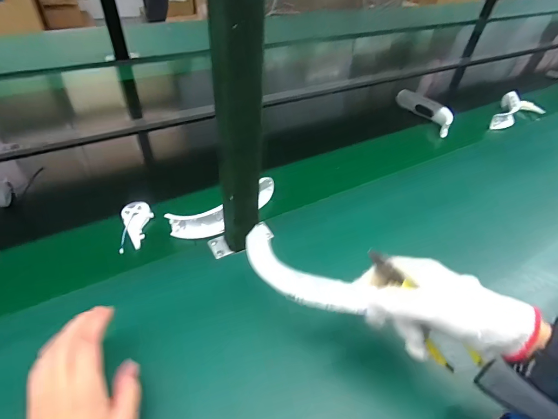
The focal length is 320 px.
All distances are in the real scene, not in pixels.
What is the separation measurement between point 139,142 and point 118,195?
0.744 ft

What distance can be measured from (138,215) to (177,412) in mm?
316

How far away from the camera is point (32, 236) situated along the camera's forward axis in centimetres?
96.8

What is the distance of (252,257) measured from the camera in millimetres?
397

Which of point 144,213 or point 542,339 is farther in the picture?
point 144,213

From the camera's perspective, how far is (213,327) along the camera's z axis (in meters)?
0.412

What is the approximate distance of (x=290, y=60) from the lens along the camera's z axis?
242.0 centimetres

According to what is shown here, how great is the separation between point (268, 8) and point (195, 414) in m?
1.964

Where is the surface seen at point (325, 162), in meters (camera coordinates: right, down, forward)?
(0.118, -0.118, 0.816)

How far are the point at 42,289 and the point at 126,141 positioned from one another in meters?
0.603

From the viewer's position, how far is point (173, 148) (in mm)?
1332

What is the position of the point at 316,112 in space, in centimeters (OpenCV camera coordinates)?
(32.5, -83.6, 278.7)

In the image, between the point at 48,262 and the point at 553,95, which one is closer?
the point at 48,262

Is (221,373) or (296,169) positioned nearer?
(221,373)

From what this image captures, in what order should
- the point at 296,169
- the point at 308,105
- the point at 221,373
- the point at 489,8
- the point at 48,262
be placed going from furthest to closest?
the point at 308,105 → the point at 489,8 → the point at 48,262 → the point at 296,169 → the point at 221,373

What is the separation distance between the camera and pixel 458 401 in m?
0.398

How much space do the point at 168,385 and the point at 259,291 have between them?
0.507 ft

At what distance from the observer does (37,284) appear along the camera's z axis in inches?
38.11

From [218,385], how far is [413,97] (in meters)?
0.890

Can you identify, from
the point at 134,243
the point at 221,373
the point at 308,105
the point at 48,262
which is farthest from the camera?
the point at 308,105

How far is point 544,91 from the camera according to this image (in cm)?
139.8

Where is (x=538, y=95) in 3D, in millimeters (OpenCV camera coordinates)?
(1145, -503, 1422)

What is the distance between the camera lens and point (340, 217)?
0.724 metres
